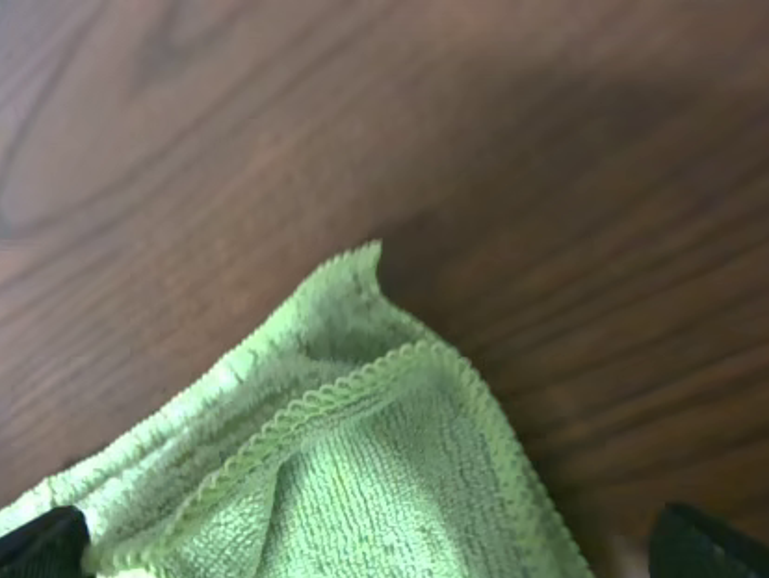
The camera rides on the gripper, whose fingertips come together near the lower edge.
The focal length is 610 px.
Query: Figure out the distance from the fingertips to the cloth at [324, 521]. Report lengths in cm. No need to be exact. Answer in a sentence.
Result: The cloth sits 4 cm from the gripper's fingertips.
